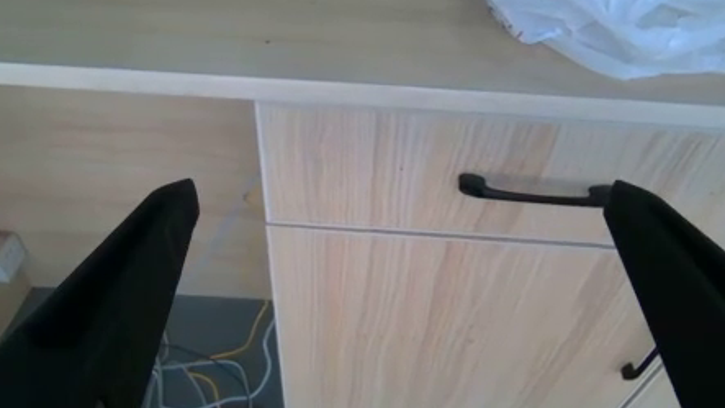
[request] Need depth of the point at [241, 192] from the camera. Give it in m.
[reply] Around 1.078 m.
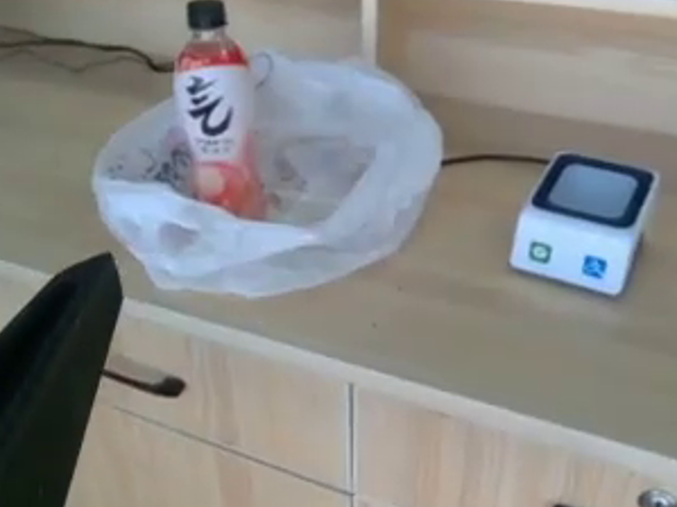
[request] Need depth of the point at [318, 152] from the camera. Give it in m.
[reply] Around 0.772 m.
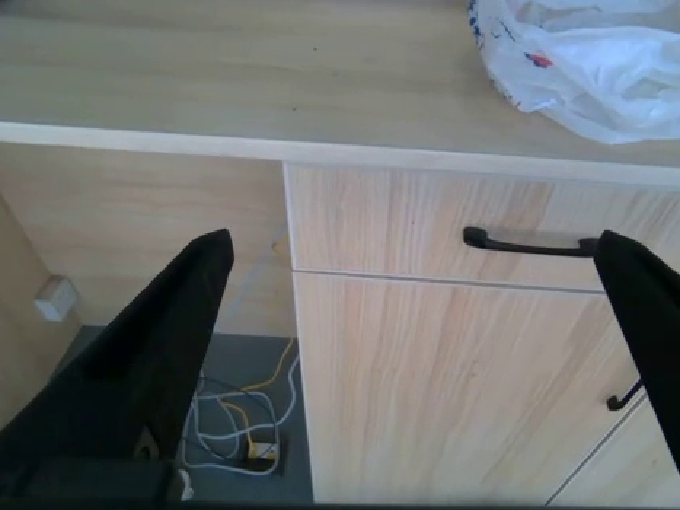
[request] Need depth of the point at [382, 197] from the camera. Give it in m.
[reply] Around 0.400 m.
